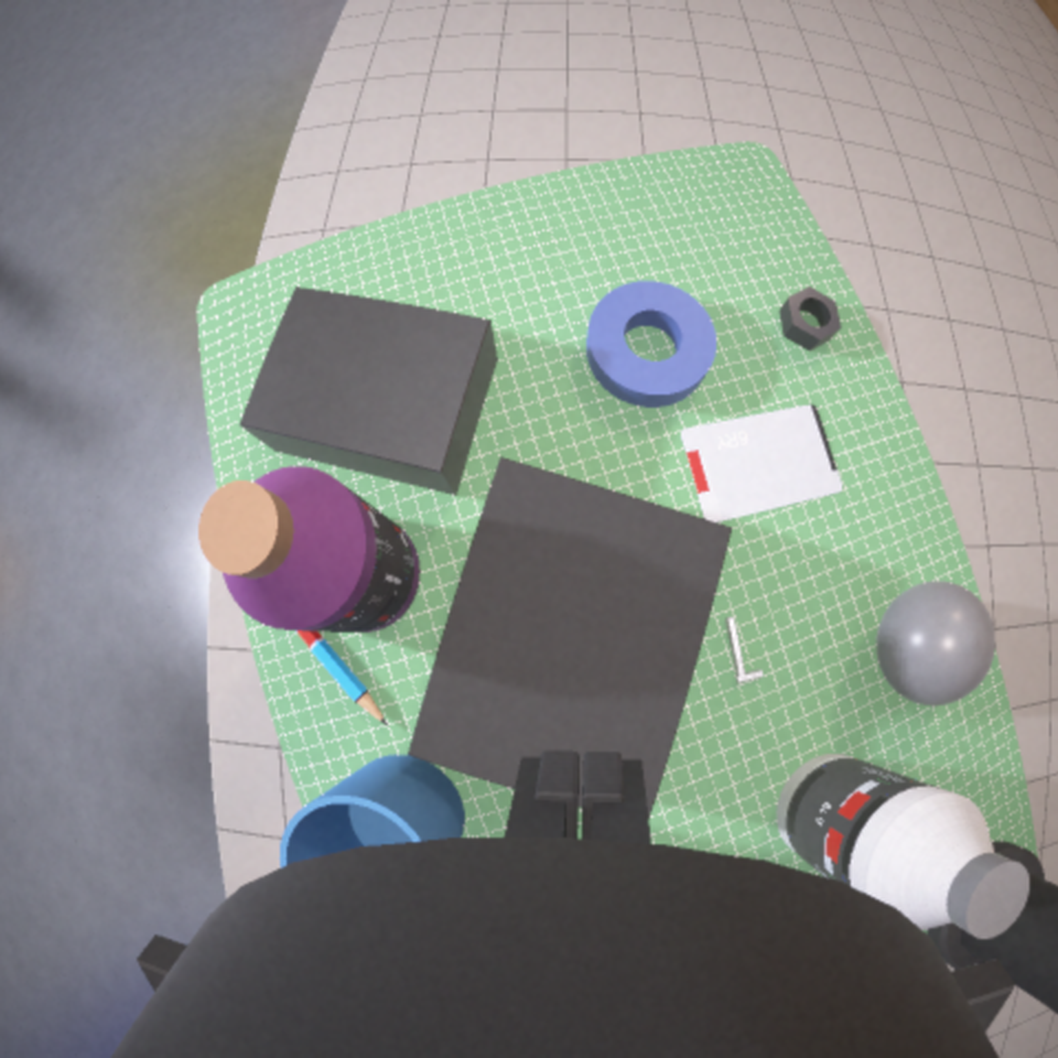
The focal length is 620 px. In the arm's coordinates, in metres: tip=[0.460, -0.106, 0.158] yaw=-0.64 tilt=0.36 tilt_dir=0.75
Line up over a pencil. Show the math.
Pencil: at (340, 673)
Spot straight below the gripper: (565, 701)
Error right in the picture ≈ -0.115 m
Error up in the picture ≈ 0.003 m
Picture right, in the arm's axes = (cos(yaw), sin(yaw)) = (cos(-0.64), sin(-0.64)) = (0.802, -0.597)
Picture up, in the arm's axes = (-sin(yaw), cos(yaw)) = (0.597, 0.802)
Move = error right × picture right + error up × picture up = -0.115 × (0.802, -0.597) + 0.003 × (0.597, 0.802) = (-0.090, 0.071) m
Target = tip + move = (0.460, -0.106) + (-0.090, 0.071) = (0.370, -0.035) m
Distance to move = √((-0.090)² + 0.071²) = 0.115 m
Lined up before the move (within 0.02 m)? 0.115 ≥ 0.02, so no
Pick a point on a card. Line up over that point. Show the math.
Card: at (761, 461)
Spot straight below the gripper: (565, 701)
Error right in the picture ≈ 0.107 m
Error up in the picture ≈ 0.124 m
Picture right, in the arm's axes = (cos(yaw), sin(yaw)) = (cos(-0.64), sin(-0.64)) = (0.802, -0.597)
Picture up, in the arm's axes = (-sin(yaw), cos(yaw)) = (0.597, 0.802)
Move = error right × picture right + error up × picture up = 0.107 × (0.802, -0.597) + 0.124 × (0.597, 0.802) = (0.160, 0.036) m
Target = tip + move = (0.460, -0.106) + (0.160, 0.036) = (0.620, -0.070) m
Distance to move = √(0.160² + 0.036²) = 0.164 m
Lined up before the move (within 0.02 m)? 0.164 ≥ 0.02, so no
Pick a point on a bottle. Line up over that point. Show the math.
Bottle: at (309, 554)
Spot straight below the gripper: (565, 701)
Error right in the picture ≈ -0.089 m
Error up in the picture ≈ 0.051 m
Picture right, in the arm's axes = (cos(yaw), sin(yaw)) = (cos(-0.64), sin(-0.64)) = (0.802, -0.597)
Picture up, in the arm's axes = (-sin(yaw), cos(yaw)) = (0.597, 0.802)
Move = error right × picture right + error up × picture up = -0.089 × (0.802, -0.597) + 0.051 × (0.597, 0.802) = (-0.041, 0.094) m
Target = tip + move = (0.460, -0.106) + (-0.041, 0.094) = (0.419, -0.012) m
Distance to move = √((-0.041)² + 0.094²) = 0.103 m
Lined up before the move (within 0.02 m)? 0.103 ≥ 0.02, so no
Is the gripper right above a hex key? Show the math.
Hex key: at (737, 655)
Spot straight below the gripper: (565, 701)
Error right in the picture ≈ 0.090 m
Error up in the picture ≈ 0.018 m
Picture right, in the arm's axes = (cos(yaw), sin(yaw)) = (cos(-0.64), sin(-0.64)) = (0.802, -0.597)
Picture up, in the arm's axes = (-sin(yaw), cos(yaw)) = (0.597, 0.802)
Move = error right × picture right + error up × picture up = 0.090 × (0.802, -0.597) + 0.018 × (0.597, 0.802) = (0.083, -0.039) m
Target = tip + move = (0.460, -0.106) + (0.083, -0.039) = (0.543, -0.145) m
Distance to move = √(0.083² + (-0.039)²) = 0.092 m
Lined up (within 0.02 m)? 0.092 ≥ 0.02, so no
